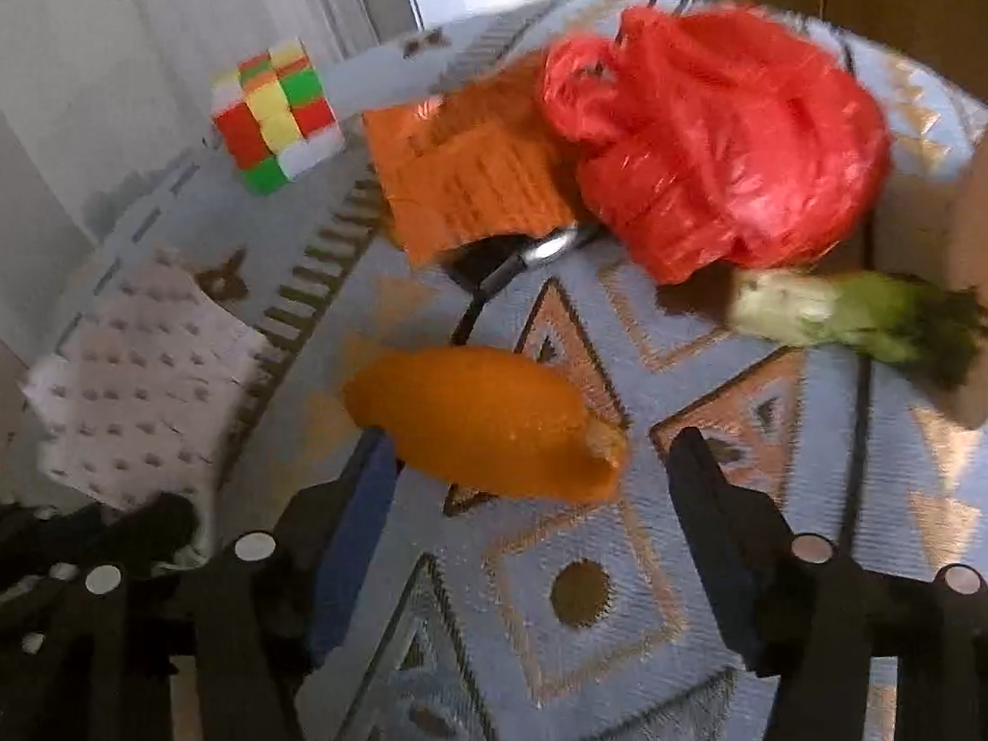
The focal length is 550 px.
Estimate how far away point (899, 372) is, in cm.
14.4
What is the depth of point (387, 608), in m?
0.13
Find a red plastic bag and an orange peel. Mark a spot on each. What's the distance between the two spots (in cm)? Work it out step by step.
Red plastic bag: at (718, 147), depth ~ 13.7 cm
Orange peel: at (485, 424), depth ~ 13.5 cm
Offset in the image plane ~ 9.4 cm
Depth offset = 13.7 - 13.5 = 0.2 cm
Straight-line distance = sqrt(offset in the image plane**2 + depth offset**2) = sqrt(9.4**2 + 0.2**2) = 9.4 cm
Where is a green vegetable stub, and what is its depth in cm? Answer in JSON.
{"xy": [852, 308], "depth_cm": 14.2}
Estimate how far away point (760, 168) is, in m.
0.14
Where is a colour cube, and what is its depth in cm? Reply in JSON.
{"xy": [275, 129], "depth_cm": 23.7}
